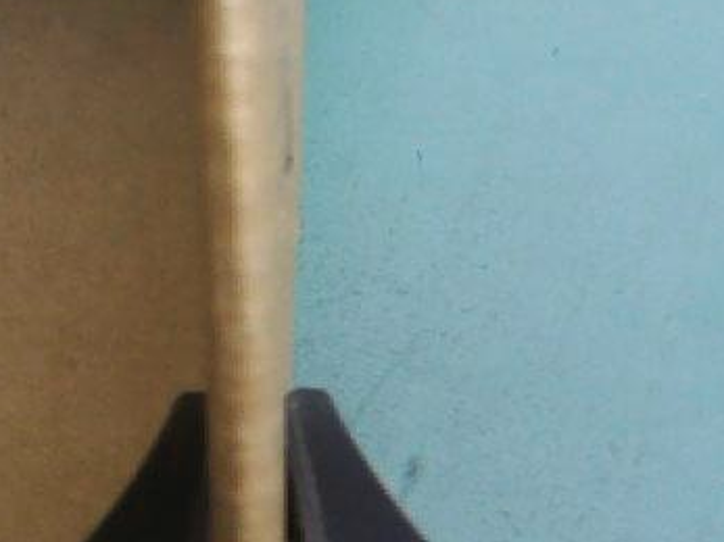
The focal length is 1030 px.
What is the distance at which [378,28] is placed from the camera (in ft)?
1.70

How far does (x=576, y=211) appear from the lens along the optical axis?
1.594 ft

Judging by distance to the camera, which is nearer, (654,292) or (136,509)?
(136,509)

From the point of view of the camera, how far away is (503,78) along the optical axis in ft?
1.67

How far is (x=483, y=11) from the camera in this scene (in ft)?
1.72

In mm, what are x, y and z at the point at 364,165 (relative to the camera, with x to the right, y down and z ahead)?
(1, -50, 488)

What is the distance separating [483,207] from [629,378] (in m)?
0.10

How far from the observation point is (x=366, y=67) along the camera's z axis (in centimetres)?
50.8

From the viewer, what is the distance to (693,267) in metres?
0.48

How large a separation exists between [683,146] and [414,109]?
4.92 inches

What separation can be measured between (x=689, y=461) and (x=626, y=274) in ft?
0.27

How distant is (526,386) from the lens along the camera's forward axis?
45.5 centimetres

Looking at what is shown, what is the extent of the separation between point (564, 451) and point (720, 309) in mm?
96

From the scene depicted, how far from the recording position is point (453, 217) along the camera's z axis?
1.578 ft

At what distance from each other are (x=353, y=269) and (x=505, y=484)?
0.11 metres

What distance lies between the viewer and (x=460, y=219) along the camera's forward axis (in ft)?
1.58

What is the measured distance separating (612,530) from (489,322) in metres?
0.10

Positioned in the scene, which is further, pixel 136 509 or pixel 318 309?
pixel 318 309

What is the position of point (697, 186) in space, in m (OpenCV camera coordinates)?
(0.152, -0.040, 0.494)

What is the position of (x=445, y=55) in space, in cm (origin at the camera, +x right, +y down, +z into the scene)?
(4.1, -10.7, 51.3)
